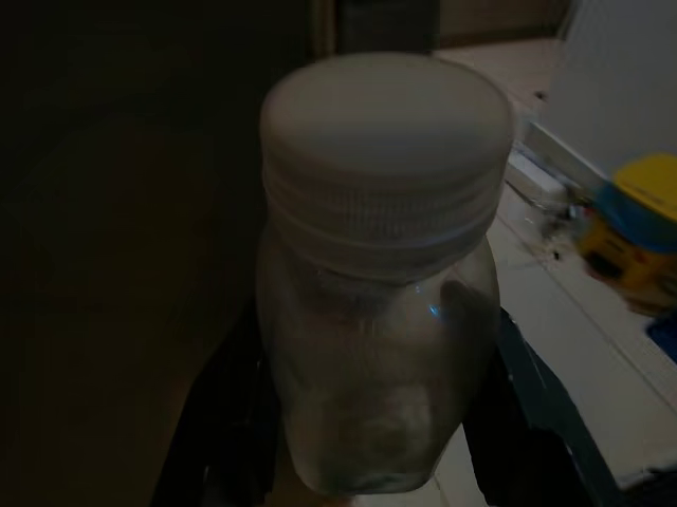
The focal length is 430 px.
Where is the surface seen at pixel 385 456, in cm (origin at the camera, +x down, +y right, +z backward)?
(3.7, 0.8, -7.9)

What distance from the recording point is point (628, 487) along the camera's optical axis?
841 millimetres

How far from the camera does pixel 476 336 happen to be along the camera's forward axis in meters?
0.068

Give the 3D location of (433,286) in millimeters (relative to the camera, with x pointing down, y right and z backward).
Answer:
(5, 13, -62)

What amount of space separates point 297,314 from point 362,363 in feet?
0.040

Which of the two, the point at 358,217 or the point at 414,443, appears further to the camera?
the point at 414,443

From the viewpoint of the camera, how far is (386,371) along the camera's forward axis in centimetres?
6.5

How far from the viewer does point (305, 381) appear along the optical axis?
7.0 centimetres

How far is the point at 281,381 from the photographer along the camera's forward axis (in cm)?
7.3

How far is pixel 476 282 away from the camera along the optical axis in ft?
0.219

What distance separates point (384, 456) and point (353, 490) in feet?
0.061

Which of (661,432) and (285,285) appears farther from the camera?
(661,432)

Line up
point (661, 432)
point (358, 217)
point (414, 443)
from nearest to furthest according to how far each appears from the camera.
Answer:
point (358, 217)
point (414, 443)
point (661, 432)

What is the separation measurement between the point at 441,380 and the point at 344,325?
0.75 inches

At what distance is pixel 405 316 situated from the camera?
62 millimetres

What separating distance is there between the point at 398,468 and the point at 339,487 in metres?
0.016

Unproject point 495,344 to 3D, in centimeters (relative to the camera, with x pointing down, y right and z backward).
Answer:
(1.6, 2.6, -7.2)

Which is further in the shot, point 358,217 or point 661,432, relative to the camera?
point 661,432

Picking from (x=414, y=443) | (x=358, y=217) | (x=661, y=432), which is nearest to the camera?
(x=358, y=217)

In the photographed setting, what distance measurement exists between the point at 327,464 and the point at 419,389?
0.096 ft

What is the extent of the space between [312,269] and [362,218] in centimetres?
1.2

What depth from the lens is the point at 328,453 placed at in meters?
0.081

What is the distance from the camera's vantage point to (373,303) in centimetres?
6.1
